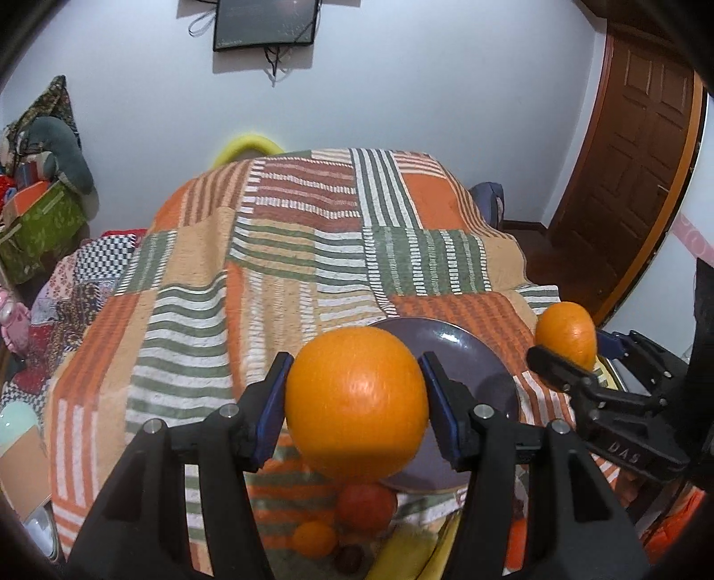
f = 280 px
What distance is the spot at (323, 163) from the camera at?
approximately 0.500 m
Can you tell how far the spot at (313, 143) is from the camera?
approximately 1.095 m
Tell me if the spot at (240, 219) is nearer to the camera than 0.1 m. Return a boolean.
false
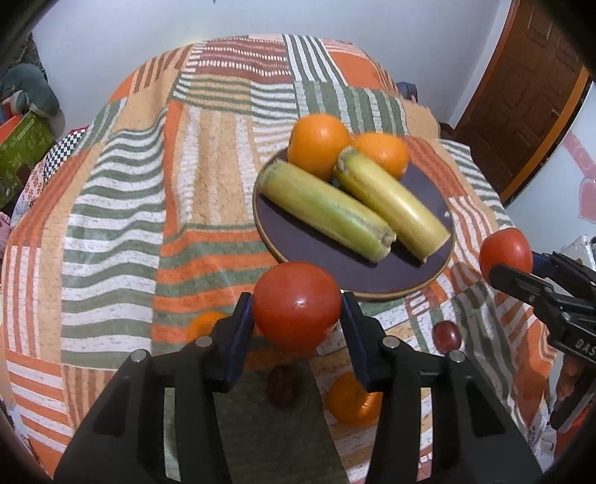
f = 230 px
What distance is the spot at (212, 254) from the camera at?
approximately 0.156 m
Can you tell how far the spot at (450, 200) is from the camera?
approximately 0.235 m
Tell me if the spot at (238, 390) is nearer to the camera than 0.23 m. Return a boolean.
true
